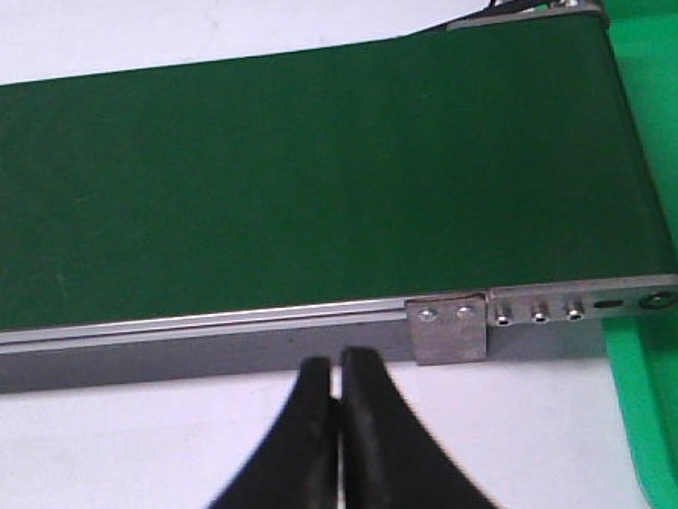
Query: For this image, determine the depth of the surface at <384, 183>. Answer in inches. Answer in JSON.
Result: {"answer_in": 13.5}
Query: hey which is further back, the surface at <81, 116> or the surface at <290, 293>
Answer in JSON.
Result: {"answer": "surface at <81, 116>"}
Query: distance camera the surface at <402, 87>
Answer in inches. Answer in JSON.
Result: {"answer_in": 14.6}
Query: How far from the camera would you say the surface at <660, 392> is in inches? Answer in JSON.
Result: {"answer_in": 13.7}
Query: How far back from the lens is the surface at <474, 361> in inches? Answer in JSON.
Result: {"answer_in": 14.5}
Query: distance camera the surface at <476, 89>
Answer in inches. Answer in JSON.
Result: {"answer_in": 14.3}
